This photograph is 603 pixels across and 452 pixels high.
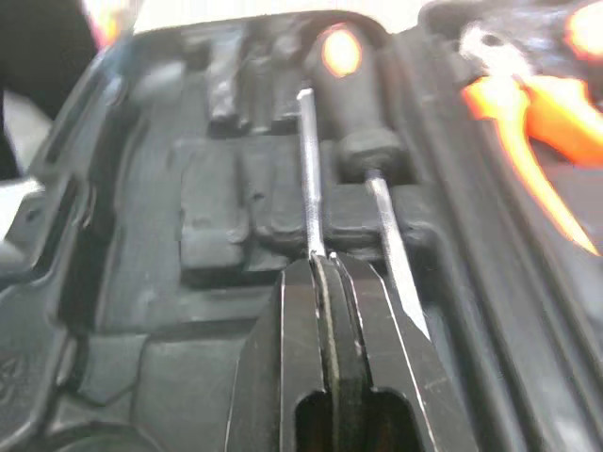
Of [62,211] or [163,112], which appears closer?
[62,211]

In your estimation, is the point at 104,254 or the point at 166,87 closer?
the point at 104,254

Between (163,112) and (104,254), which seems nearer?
(104,254)

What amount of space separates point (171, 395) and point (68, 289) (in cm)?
5.4

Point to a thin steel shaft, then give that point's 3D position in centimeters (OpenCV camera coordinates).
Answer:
(308,169), at (0.2, -1.9, 12.5)

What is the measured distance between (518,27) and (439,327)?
0.154 m

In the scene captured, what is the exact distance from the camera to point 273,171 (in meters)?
0.141

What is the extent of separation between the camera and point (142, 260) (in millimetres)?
134

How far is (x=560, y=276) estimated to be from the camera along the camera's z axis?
0.098 metres

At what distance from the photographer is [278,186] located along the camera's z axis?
0.437ft

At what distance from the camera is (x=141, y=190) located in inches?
6.27

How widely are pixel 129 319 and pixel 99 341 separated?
1.0cm

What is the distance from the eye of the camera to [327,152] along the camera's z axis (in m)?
0.130

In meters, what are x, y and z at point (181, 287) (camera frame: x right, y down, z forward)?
(-0.040, 0.020, 0.124)

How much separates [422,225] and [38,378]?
0.387ft

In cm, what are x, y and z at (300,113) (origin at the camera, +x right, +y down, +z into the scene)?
(-0.1, -4.7, 15.2)

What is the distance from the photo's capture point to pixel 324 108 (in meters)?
0.148

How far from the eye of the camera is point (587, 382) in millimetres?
86
